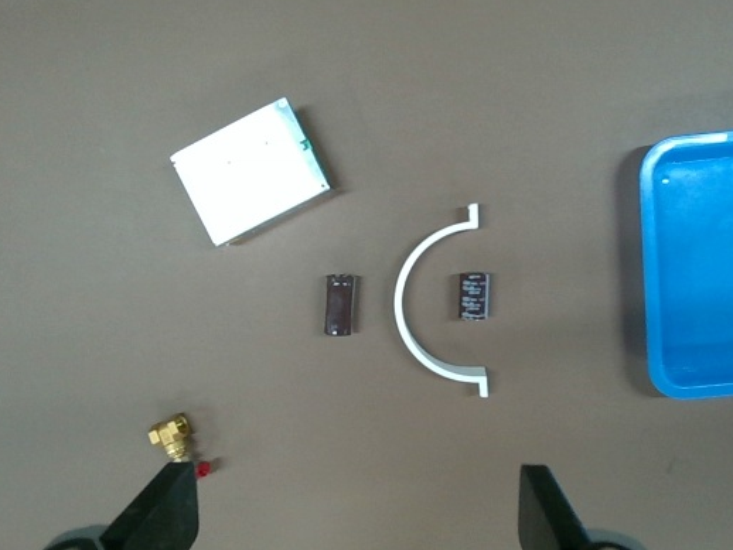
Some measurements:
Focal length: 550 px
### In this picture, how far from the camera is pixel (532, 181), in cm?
56 cm

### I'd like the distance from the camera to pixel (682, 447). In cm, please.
57 cm

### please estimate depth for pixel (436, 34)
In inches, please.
22 in

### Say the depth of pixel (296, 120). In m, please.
0.54 m

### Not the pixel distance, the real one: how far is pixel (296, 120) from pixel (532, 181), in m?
0.25 m

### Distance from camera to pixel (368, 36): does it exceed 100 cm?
No

